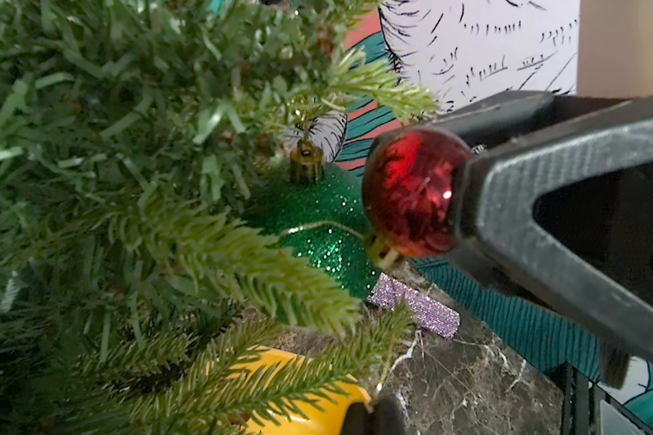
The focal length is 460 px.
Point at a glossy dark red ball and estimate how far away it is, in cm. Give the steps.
Location: (412, 167)
Edge pixels: (399, 253), (426, 127)
Apparent span = sqrt((426 - 399)^2 + (253 - 127)^2) = 129 px
Real span: about 2.7 cm
Distance = focal length * real span / apparent span = 460 * 2.7 / 129 = 9.6 cm
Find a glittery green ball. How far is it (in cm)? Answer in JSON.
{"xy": [321, 202], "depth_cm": 15.5}
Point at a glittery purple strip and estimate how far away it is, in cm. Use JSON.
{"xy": [434, 316], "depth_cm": 62.7}
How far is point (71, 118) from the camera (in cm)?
10.8
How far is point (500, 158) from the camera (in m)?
0.091
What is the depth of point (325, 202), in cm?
15.5
